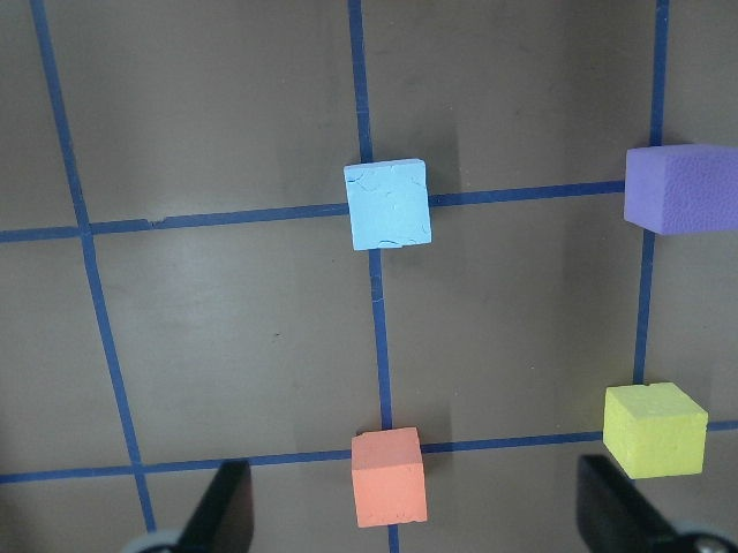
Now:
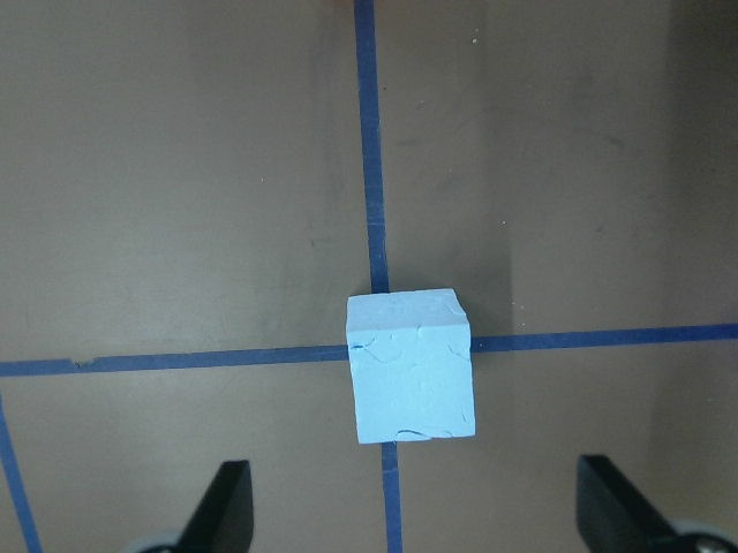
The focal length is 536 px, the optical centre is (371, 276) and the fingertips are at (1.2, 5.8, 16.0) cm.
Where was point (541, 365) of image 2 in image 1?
[482, 215]
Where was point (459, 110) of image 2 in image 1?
[418, 28]
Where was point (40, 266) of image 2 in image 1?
[125, 147]
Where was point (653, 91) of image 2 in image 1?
[548, 14]
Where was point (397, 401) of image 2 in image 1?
[379, 219]
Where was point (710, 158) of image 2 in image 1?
[590, 60]
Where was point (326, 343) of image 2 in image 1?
[330, 202]
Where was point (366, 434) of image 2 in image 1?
[358, 243]
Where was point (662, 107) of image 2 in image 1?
[555, 25]
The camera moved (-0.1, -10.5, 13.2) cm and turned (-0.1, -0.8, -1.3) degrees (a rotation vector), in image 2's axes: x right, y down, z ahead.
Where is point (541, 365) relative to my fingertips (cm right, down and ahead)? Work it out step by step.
Match in image 1: (482, 215)
Lens distortion: small
Without the rotation = (482, 215) rotated by (0.1, 0.8, 1.3) degrees = (491, 216)
Parallax in y = 216 - 365 = -149 px
Pixels from centre = 216 - 276 = -60 px
Depth = (focal length * move down - pixels from centre * move ahead) / parallax = (536 * (-10.5) - (-60) * 13.2) / (-149) = (-5628 - (-792)) / (-149) = -4836 / (-149) = 32.5 cm
Right of the camera = (x - centre x) * depth / focal length = (541 - 371) * 32.5 / 536 = 10.3 cm
Down from the camera = (y - centre y) * depth / focal length = (365 - 276) * 32.5 / 536 = 5.4 cm
From the fingertips = (right, down, depth) - fingertips = (10.3, 5.4, 32.5) - (1.2, 5.8, 16.0) = (9.1, -0.4, 16.5) cm
Is that point where the fingertips would close? no
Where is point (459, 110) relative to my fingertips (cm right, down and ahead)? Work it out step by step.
Match in image 1: (418, 28)
Lens distortion: small
Without the rotation = (418, 28) rotated by (0.1, 0.8, 1.3) degrees = (431, 28)
Parallax in y = 28 - 110 = -82 px
Pixels from centre = 28 - 276 = -248 px
Depth = (focal length * move down - pixels from centre * move ahead) / parallax = (536 * (-10.5) - (-248) * 13.2) / (-82) = (-5628 - (-3273.6)) / (-82) = -2354.4 / (-82) = 28.7 cm
Right of the camera = (x - centre x) * depth / focal length = (459 - 371) * 28.7 / 536 = 4.7 cm
Down from the camera = (y - centre y) * depth / focal length = (110 - 276) * 28.7 / 536 = -8.9 cm
From the fingertips = (right, down, depth) - fingertips = (4.7, -8.9, 28.7) - (1.2, 5.8, 16.0) = (3.5, -14.7, 12.7) cm
Is that point where the fingertips would close? no
